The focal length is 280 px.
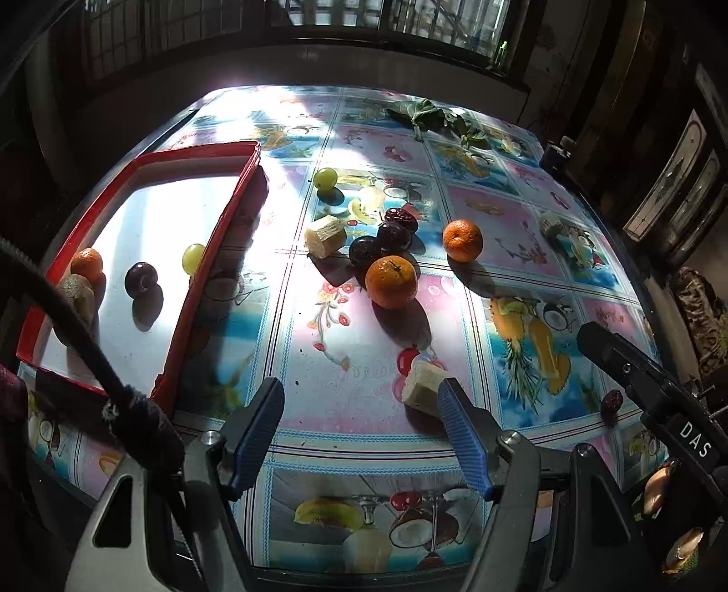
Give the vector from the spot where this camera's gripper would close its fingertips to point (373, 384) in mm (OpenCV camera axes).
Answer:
(8, 12, 38)

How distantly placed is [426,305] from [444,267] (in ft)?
0.156

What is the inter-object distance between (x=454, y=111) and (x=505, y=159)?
177mm

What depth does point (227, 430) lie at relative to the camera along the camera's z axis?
0.078 metres

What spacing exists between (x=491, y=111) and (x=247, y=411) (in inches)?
62.53

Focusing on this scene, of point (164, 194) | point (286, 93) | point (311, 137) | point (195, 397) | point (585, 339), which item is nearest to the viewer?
point (585, 339)

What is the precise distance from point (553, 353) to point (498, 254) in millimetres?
110

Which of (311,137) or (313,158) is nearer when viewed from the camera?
(313,158)

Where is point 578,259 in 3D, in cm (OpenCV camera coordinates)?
(27.7, -6.2, 27.6)

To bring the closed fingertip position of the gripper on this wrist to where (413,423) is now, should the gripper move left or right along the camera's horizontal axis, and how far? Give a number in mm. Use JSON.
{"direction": "right", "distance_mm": 32}

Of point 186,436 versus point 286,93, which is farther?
point 286,93

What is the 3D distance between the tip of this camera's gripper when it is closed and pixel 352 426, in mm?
40

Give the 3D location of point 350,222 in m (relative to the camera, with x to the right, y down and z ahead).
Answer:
(-0.010, -0.078, 0.247)

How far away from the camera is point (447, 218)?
0.882 feet

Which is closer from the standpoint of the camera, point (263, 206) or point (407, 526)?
point (407, 526)

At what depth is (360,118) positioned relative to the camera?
403 millimetres

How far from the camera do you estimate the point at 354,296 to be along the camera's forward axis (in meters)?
0.203

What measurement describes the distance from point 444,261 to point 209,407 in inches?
8.40

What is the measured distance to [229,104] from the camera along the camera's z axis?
0.415 metres

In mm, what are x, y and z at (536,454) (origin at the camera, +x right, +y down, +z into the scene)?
(52, 43, 63)

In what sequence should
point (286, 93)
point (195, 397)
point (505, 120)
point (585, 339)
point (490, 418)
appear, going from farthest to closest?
1. point (505, 120)
2. point (286, 93)
3. point (195, 397)
4. point (585, 339)
5. point (490, 418)

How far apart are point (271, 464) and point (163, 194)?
0.304 meters

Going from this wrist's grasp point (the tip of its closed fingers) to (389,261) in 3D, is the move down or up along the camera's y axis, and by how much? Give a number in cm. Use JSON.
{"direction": "up", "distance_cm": 6.5}

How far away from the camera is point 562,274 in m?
0.254

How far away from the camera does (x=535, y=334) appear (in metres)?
0.205

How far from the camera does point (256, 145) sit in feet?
0.849

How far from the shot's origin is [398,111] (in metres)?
0.435
